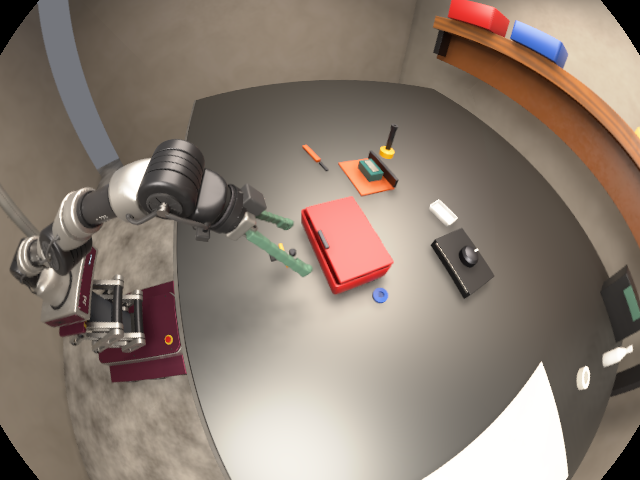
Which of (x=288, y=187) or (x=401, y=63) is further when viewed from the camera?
(x=401, y=63)

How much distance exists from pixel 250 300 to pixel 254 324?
55 mm

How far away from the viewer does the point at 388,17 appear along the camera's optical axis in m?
1.602

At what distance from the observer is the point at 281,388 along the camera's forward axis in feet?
1.184

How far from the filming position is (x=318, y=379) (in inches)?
14.83

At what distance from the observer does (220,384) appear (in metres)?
0.350

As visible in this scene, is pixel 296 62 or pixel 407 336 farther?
pixel 296 62

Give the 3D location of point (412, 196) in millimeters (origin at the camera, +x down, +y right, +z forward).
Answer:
(-144, 306, 683)

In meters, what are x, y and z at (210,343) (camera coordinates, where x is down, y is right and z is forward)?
(0.219, -0.231, 0.396)

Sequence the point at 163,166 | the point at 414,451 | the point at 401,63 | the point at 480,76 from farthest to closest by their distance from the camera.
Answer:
the point at 401,63
the point at 480,76
the point at 414,451
the point at 163,166

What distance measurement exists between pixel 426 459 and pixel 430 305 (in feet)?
1.225

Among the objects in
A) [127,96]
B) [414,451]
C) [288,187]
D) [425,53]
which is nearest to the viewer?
[414,451]

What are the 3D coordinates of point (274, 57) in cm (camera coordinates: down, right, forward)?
(-192.9, -48.1, 176.5)

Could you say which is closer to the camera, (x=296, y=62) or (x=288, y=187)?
(x=288, y=187)

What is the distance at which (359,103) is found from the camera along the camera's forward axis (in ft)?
3.694

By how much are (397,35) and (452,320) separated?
3159mm

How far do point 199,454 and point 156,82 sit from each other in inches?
119.35

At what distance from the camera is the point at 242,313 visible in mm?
442

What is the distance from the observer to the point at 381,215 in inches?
24.57

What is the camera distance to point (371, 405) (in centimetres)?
34.7

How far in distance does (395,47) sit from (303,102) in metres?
2.203

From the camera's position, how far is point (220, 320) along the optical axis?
0.427m

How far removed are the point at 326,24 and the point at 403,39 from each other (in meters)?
1.086
